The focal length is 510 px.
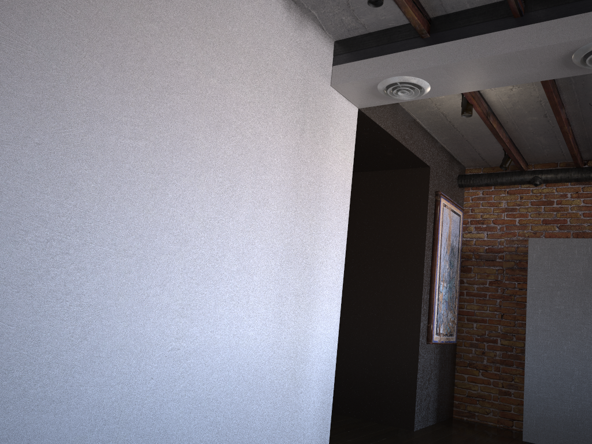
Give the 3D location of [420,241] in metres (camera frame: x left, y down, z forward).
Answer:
(-1.17, 0.16, 4.81)

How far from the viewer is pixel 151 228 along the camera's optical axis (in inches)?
84.4

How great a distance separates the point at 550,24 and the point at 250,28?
155 cm

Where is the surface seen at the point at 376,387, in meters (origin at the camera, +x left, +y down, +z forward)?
(-0.75, 1.51, 4.79)

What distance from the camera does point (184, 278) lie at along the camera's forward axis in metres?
2.29

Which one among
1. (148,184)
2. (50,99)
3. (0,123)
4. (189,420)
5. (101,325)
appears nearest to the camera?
(0,123)

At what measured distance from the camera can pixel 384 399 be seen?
472 centimetres

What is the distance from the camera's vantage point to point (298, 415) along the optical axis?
9.95ft

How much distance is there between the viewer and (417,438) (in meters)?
4.26

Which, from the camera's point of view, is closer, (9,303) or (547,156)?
(9,303)

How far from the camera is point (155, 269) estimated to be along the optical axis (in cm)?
216

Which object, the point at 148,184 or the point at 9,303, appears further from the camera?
the point at 148,184

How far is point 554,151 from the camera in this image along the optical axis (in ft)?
16.5

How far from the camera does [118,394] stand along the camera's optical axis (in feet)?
6.57

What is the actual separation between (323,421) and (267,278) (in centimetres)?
112

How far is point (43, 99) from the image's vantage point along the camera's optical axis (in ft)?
5.79

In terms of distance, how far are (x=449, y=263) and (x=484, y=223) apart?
785 millimetres

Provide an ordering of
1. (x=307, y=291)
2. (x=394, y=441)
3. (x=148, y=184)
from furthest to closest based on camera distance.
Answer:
(x=394, y=441) → (x=307, y=291) → (x=148, y=184)

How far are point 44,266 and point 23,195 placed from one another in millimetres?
251

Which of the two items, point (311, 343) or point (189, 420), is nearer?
point (189, 420)

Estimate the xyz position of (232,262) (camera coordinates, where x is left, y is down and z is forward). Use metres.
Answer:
(0.32, 0.19, 2.56)

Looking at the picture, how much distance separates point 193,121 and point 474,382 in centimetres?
436

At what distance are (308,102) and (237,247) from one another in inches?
43.0
